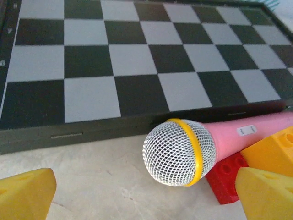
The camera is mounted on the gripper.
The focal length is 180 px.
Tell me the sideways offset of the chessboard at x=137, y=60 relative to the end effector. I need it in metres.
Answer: It comes to 0.006 m to the left.
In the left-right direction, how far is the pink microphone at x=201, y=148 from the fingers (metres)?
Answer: 0.039 m to the right, approximately.
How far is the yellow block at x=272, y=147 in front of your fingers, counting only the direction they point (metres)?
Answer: The yellow block at x=272, y=147 is 0.038 m ahead.
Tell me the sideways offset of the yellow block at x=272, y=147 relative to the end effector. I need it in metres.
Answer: 0.094 m to the right or so.
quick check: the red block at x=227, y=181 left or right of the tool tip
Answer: Looks like right.
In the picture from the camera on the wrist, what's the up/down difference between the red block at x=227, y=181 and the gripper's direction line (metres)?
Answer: It's 0.044 m down.
